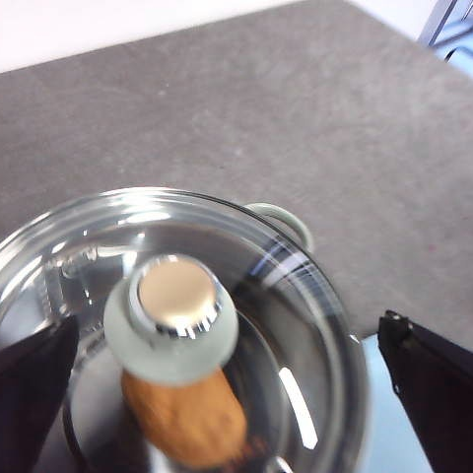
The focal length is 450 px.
The move that takes the tool tip to the potato @ column 184, row 416, in its own frame, is 3 cm to the left, 13 cm down and 11 cm forward.
Aligning the TCP with the knob @ column 169, row 320 requires a shift to the left.
Along the tool axis, the knob @ column 169, row 320 sits beyond the tool tip by 8 cm.
